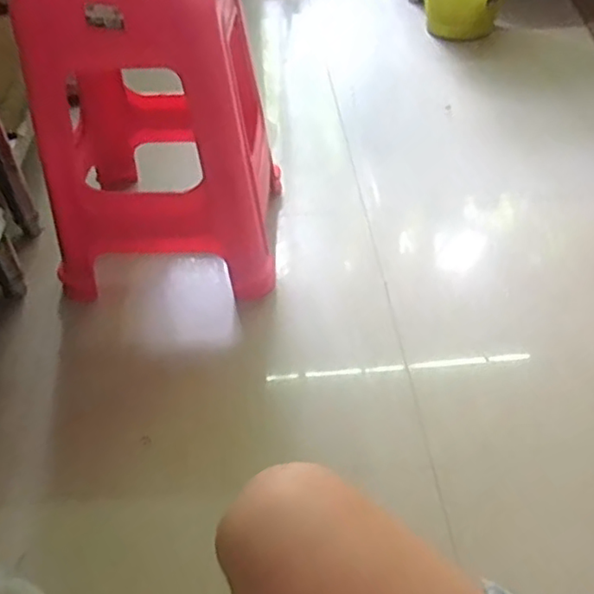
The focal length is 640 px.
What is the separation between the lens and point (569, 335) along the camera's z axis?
1.102 metres

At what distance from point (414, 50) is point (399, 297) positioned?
39.75 inches

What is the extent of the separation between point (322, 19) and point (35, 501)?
1.967 m

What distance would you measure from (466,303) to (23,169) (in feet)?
2.853

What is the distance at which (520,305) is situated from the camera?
1.166 m

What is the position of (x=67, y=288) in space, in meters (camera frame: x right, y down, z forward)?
(-0.420, -0.015, 1.180)

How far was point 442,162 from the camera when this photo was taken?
162.7cm

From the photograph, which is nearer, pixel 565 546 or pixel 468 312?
pixel 565 546

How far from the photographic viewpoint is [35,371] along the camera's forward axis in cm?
108.2

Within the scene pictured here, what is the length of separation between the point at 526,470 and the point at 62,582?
639mm

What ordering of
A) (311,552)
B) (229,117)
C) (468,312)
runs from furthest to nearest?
(468,312) → (229,117) → (311,552)

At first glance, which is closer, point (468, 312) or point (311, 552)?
point (311, 552)

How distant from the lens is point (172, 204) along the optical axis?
1076 millimetres

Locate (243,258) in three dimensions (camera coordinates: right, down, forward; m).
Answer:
(-0.094, -0.067, 1.128)

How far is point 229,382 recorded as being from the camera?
3.390 ft

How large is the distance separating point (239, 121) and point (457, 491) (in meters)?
0.650

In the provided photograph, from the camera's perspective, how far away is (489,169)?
5.207 ft

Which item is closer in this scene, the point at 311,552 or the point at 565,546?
the point at 311,552

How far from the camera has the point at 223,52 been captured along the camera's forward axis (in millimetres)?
959

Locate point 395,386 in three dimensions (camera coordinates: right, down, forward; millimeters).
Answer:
(153, 140, 978)

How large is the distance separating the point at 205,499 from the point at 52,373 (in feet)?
1.215

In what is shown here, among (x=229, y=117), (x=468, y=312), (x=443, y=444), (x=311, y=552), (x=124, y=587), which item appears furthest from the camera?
(x=468, y=312)

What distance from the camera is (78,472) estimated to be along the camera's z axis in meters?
0.891
